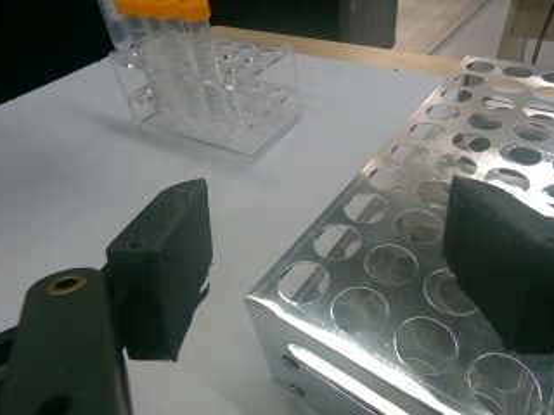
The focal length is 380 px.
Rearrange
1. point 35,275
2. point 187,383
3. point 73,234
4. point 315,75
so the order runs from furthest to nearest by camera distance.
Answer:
point 315,75 > point 73,234 > point 35,275 > point 187,383

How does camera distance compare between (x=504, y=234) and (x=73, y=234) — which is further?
(x=73, y=234)

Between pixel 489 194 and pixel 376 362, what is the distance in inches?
2.43

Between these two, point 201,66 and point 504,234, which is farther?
point 201,66

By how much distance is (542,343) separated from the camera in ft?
0.239

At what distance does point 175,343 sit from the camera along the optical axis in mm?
81

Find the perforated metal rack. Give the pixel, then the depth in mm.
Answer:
(411, 189), 168 mm

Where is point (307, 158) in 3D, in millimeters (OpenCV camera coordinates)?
(27, -42, 322)

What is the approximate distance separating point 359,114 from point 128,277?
1.068 ft

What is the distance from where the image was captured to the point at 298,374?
0.158 m

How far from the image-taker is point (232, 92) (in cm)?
28.8

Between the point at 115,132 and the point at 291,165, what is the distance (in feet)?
0.657

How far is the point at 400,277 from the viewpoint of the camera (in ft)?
0.444

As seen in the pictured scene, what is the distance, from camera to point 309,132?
1.149 feet

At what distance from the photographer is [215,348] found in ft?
0.678

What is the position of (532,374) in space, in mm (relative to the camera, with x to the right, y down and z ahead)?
(75, 49, 105)

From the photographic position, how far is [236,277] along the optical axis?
9.44 inches

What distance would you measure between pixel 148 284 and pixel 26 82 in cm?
81.1
